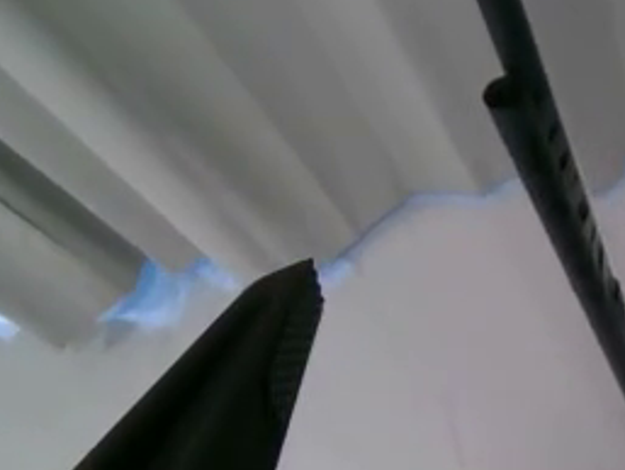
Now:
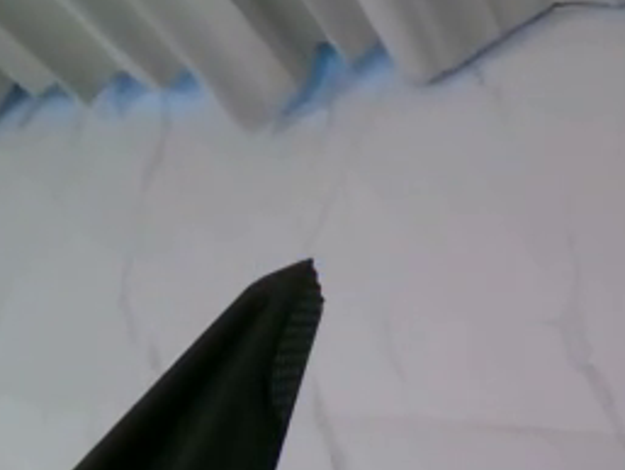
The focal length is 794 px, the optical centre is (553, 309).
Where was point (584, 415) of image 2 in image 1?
out of view
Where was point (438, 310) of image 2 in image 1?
out of view
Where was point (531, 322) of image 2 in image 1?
out of view
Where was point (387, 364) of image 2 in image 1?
out of view
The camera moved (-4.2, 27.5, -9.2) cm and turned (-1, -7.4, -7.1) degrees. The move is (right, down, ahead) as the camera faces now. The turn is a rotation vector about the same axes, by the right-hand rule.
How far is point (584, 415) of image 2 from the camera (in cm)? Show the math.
In image 1: out of view, so can't triangulate
Depth ~ 107.9 cm
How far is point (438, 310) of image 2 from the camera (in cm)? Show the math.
In image 1: out of view, so can't triangulate
Depth ~ 124.1 cm
